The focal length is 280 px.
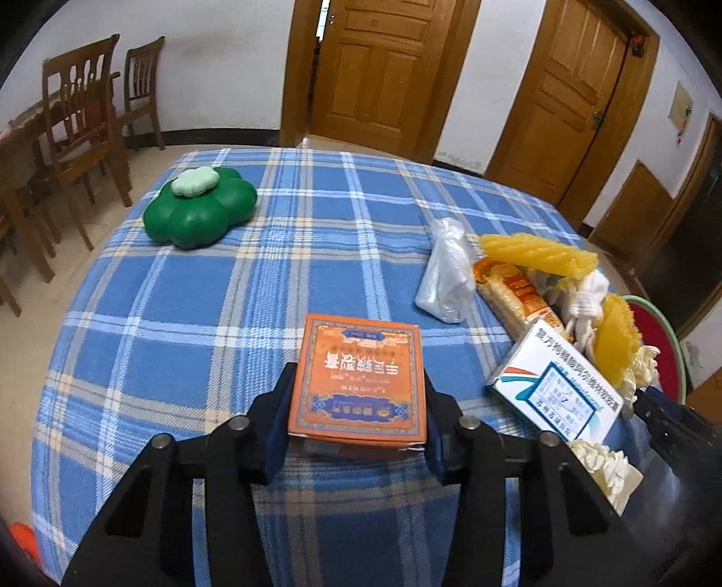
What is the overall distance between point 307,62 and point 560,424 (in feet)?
6.340

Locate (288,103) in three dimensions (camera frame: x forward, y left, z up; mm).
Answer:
(1347, 425, 1191)

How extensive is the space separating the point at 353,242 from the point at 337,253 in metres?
0.019

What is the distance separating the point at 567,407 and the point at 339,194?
244mm

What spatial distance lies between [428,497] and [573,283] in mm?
186

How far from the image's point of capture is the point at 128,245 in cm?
16.4

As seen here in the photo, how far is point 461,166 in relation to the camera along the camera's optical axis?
5.076 feet

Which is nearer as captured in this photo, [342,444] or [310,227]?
[342,444]

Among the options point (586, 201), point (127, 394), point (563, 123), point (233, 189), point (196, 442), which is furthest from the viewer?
point (586, 201)

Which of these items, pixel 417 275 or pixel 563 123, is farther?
pixel 563 123

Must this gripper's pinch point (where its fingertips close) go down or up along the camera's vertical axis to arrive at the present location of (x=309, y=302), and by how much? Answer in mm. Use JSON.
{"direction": "up", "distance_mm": 32}

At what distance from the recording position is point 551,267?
138 mm

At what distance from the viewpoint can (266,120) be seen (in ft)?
4.720

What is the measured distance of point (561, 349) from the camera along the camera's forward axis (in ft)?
0.406

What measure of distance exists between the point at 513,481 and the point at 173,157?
84.44 inches

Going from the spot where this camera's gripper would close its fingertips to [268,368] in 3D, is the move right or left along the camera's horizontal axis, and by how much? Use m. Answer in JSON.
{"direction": "left", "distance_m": 0.045}

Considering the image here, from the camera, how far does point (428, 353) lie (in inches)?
6.02

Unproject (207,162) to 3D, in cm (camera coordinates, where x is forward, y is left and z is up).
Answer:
(26.0, 17.4, 15.8)

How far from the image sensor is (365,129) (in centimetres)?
166.4

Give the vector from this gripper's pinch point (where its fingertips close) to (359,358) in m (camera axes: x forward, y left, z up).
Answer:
(-0.035, -0.001, 0.014)

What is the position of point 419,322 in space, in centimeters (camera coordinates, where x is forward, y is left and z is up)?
(16.5, -3.7, -1.4)

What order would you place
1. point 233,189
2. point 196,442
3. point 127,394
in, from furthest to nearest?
point 233,189 > point 127,394 > point 196,442

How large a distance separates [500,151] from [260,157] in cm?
170.1

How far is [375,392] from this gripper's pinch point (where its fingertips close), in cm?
4.3

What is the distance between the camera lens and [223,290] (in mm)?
156

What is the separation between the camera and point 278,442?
7.5 cm
